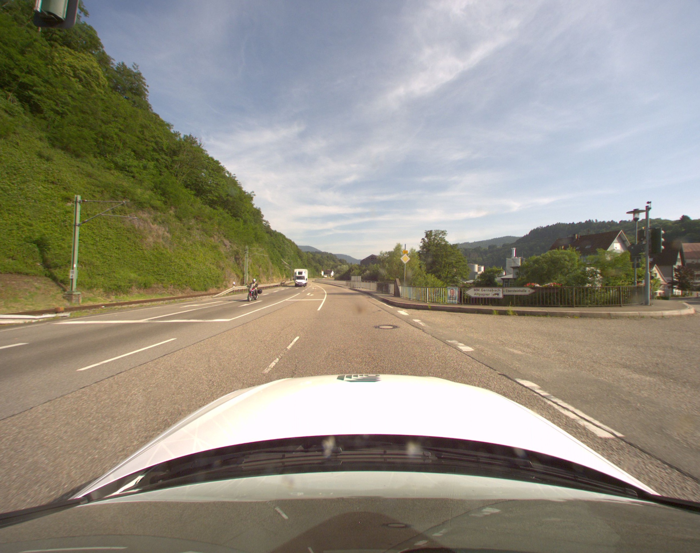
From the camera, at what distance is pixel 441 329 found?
787 centimetres

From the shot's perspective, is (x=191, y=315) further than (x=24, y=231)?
No

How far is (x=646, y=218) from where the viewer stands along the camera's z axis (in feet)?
40.5

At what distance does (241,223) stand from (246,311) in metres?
53.4

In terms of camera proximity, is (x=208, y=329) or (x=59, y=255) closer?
(x=208, y=329)

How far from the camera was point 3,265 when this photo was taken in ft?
58.3

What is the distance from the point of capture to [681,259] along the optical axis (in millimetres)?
79833

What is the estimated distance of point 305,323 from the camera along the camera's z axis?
957 centimetres

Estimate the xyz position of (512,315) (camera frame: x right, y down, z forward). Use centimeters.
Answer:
(651, 165, 1081)

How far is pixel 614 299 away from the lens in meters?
11.6

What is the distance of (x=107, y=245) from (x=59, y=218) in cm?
387

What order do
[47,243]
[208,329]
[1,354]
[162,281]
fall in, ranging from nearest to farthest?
[1,354]
[208,329]
[47,243]
[162,281]

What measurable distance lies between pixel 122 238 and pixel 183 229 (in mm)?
12021

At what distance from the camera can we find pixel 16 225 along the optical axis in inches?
813

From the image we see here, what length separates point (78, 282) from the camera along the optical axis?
2034 centimetres

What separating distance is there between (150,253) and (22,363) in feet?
101

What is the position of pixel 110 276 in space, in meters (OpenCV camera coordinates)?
(-21.67, 0.16, 23.24)

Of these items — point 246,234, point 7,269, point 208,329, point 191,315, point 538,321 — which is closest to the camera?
point 208,329

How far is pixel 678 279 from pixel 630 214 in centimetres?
9464

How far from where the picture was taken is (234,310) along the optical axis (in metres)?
14.2

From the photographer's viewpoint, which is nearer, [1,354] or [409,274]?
[1,354]

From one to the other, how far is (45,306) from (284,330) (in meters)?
19.8

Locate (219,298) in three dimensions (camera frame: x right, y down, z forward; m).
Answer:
(-12.74, 2.20, 24.71)
